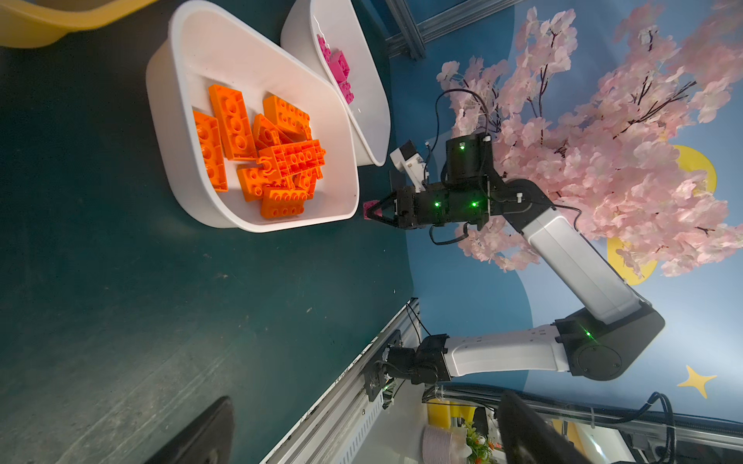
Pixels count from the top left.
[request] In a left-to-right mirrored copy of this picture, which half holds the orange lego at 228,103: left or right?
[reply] right
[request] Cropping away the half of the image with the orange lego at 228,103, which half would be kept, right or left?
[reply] right
